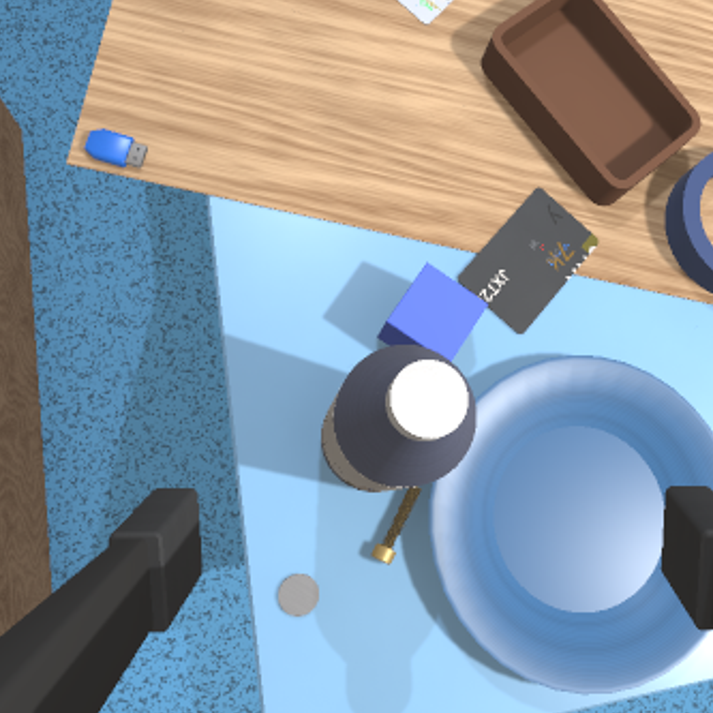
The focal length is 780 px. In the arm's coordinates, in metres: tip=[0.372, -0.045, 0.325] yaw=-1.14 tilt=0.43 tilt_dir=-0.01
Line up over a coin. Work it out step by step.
Coin: pixel (298, 594)
Where the gripper would land: (327, 516)
Offset right in the image ≈ -0.015 m
Offset up in the image ≈ -0.040 m
Image right, in the arm's axes = (cos(yaw), sin(yaw)) = (cos(-1.14), sin(-1.14)) = (0.418, -0.909)
Image up, in the arm's axes = (-sin(yaw), cos(yaw)) = (0.909, 0.418)
Move = offset right × image right + offset up × image up = -0.015 × (0.418, -0.909) + (-0.040) × (0.909, 0.418) = (-0.043, -0.003) m
Target = tip + move = (0.372, -0.045) + (-0.043, -0.003) = (0.329, -0.048) m
Distance to move = √((-0.043)² + (-0.003)²) = 0.043 m
Already lined up (within 0.02 m)? 0.043 ≥ 0.02, so no
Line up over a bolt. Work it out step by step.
Bolt: pixel (395, 527)
Where the gripper would land: (327, 516)
Offset right in the image ≈ 0.037 m
Offset up in the image ≈ -0.006 m
Image right, in the arm's axes = (cos(yaw), sin(yaw)) = (cos(-1.14), sin(-1.14)) = (0.418, -0.909)
Image up, in the arm's axes = (-sin(yaw), cos(yaw)) = (0.909, 0.418)
Move = offset right × image right + offset up × image up = 0.037 × (0.418, -0.909) + (-0.006) × (0.909, 0.418) = (0.010, -0.036) m
Target = tip + move = (0.372, -0.045) + (0.010, -0.036) = (0.382, -0.081) m
Distance to move = √(0.010² + (-0.036)²) = 0.037 m
Already lined up (within 0.02 m)? 0.037 ≥ 0.02, so no
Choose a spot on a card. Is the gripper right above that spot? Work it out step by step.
Card: pixel (527, 260)
Where the gripper would land: (327, 516)
Offset right in the image ≈ 0.121 m
Offset up in the image ≈ 0.159 m
Image right, in the arm's axes = (cos(yaw), sin(yaw)) = (cos(-1.14), sin(-1.14)) = (0.418, -0.909)
Image up, in the arm's axes = (-sin(yaw), cos(yaw)) = (0.909, 0.418)
Move = offset right × image right + offset up × image up = 0.121 × (0.418, -0.909) + 0.159 × (0.909, 0.418) = (0.195, -0.044) m
Target = tip + move = (0.372, -0.045) + (0.195, -0.044) = (0.567, -0.089) m
Distance to move = √(0.195² + (-0.044)²) = 0.200 m
Lined up (within 0.02 m)? 0.200 ≥ 0.02, so no
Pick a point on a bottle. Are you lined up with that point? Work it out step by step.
Bottle: pixel (410, 407)
Where the gripper would land: (327, 516)
Offset right in the image ≈ 0.018 m
Offset up in the image ≈ 0.042 m
Image right, in the arm's axes = (cos(yaw), sin(yaw)) = (cos(-1.14), sin(-1.14)) = (0.418, -0.909)
Image up, in the arm's axes = (-sin(yaw), cos(yaw)) = (0.909, 0.418)
Move = offset right × image right + offset up × image up = 0.018 × (0.418, -0.909) + 0.042 × (0.909, 0.418) = (0.046, 0.001) m
Target = tip + move = (0.372, -0.045) + (0.046, 0.001) = (0.418, -0.044) m
Distance to move = √(0.046² + 0.001²) = 0.046 m
Lined up (within 0.02 m)? 0.046 ≥ 0.02, so no
